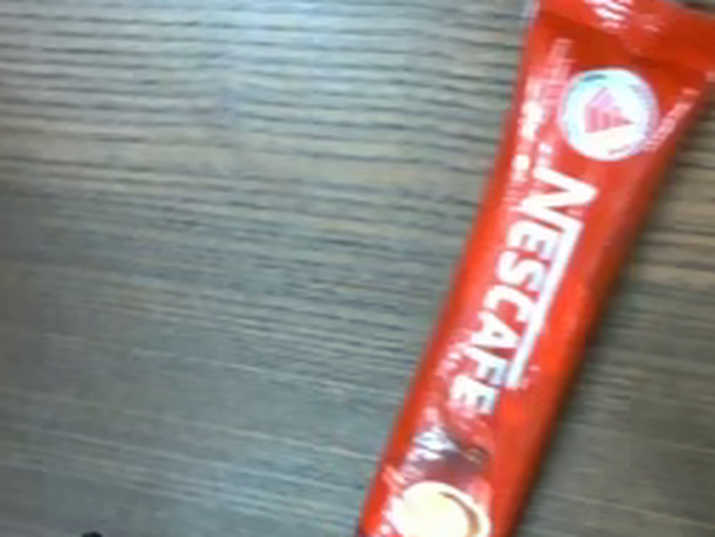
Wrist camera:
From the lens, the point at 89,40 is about 19.8 centimeters away.
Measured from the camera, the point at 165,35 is 19.1 centimeters away.
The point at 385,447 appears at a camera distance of 18.4 centimeters.
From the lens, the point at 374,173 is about 17.9 centimeters away.
